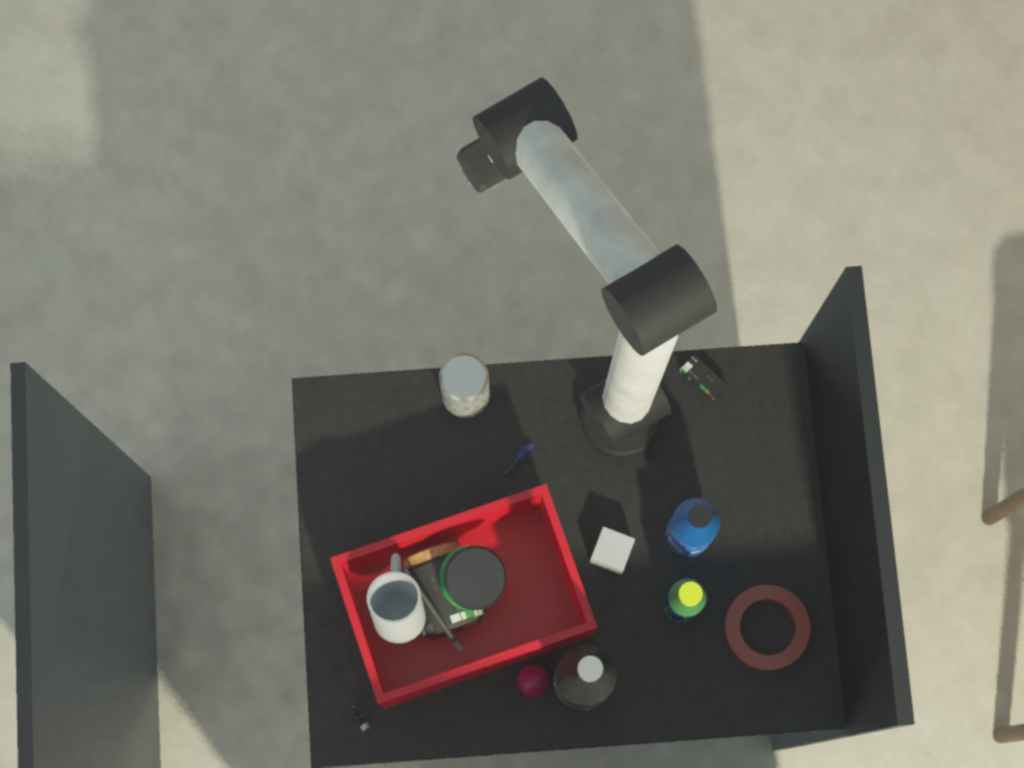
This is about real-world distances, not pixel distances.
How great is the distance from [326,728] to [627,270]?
89.8 cm

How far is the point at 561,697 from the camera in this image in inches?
99.00

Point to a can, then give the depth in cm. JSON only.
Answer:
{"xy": [473, 577], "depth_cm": 252.3}

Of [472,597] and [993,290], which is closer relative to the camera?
[472,597]

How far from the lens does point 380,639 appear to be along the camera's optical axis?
103.45 inches

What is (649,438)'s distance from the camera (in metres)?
2.655

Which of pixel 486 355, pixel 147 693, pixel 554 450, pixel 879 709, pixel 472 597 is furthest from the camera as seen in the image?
pixel 486 355

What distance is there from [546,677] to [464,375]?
41.9 centimetres

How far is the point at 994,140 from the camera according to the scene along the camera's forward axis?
11.736 feet

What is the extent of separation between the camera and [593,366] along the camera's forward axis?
2.712m

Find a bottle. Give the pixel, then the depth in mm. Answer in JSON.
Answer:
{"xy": [692, 527], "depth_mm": 2509}

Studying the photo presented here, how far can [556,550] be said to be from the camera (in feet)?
8.636

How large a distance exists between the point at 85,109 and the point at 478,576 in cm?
150.6

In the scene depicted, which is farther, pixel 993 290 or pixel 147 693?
pixel 993 290

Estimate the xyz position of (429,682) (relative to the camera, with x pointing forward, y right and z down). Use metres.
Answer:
(2.500, -0.107, 0.386)

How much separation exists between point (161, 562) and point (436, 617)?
1.013 m

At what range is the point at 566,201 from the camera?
2.114 metres

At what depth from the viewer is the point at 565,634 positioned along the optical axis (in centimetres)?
251.3

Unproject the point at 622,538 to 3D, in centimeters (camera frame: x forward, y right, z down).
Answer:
(261.4, 14.9, 20.9)
